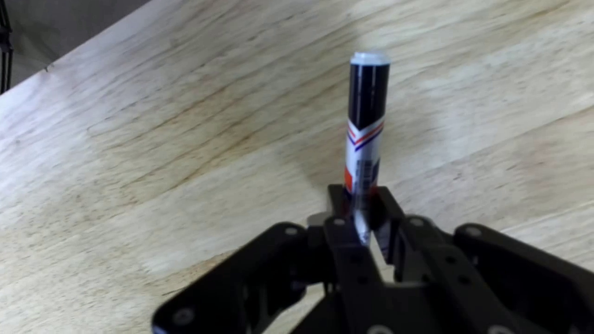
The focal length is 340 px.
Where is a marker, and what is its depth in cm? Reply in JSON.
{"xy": [370, 63], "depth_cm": 12.7}
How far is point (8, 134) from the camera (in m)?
0.194
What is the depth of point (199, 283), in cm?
9.5
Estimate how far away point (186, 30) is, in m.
0.167
